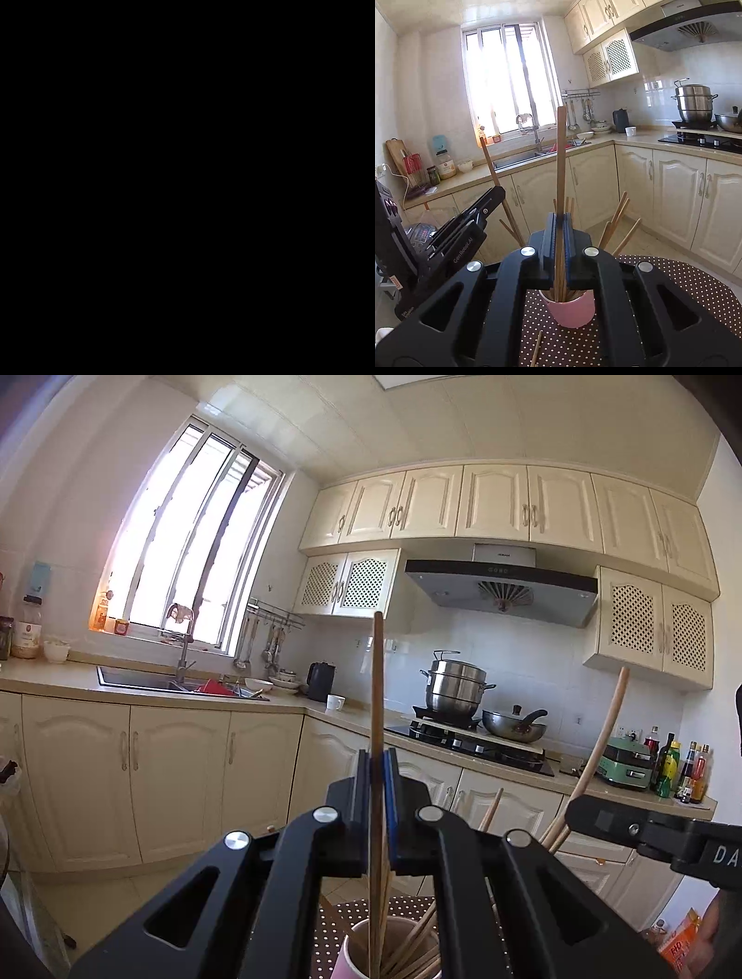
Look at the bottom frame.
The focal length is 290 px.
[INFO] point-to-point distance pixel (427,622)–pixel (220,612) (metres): 1.3
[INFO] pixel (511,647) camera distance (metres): 1.5
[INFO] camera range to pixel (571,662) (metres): 1.3
